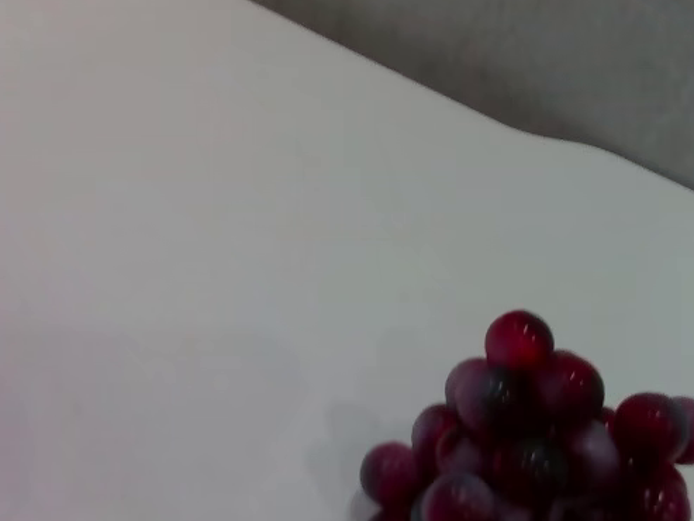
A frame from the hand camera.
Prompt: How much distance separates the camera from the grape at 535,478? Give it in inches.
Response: Around 8.3 in.

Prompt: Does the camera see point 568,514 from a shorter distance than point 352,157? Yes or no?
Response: Yes.

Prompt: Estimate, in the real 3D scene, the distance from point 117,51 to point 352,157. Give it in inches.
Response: Around 4.9 in.

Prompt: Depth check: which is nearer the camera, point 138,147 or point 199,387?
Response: Point 199,387.

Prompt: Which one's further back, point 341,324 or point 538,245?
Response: Point 538,245.

